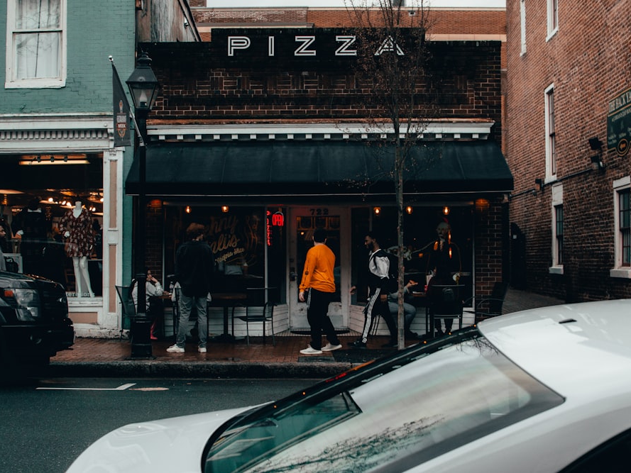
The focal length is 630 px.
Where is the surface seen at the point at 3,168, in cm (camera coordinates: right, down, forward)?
(-615, -135, 1235)

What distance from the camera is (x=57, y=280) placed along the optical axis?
40.0ft

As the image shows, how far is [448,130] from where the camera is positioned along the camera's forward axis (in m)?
12.0

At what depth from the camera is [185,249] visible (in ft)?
32.6

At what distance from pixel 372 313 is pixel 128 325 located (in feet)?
15.4

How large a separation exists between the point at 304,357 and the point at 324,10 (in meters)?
27.8

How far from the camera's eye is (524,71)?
2090cm

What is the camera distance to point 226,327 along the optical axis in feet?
37.5

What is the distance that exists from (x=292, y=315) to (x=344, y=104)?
14.0ft

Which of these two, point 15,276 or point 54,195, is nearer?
point 15,276

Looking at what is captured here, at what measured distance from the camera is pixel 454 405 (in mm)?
1911

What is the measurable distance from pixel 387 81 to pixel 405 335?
4633mm

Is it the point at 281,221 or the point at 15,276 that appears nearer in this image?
the point at 15,276

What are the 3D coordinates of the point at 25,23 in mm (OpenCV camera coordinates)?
(-5754, -4235, 12401)

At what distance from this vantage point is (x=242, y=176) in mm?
11430

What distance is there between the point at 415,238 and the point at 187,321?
4.61m

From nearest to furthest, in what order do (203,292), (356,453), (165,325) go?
(356,453), (203,292), (165,325)

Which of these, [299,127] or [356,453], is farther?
[299,127]

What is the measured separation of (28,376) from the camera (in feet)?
28.4

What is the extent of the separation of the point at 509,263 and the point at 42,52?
17.1m

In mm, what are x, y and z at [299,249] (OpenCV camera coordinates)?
(-311, 254, 12497)

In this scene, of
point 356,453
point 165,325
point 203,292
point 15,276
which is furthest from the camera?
point 165,325

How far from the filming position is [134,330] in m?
9.56
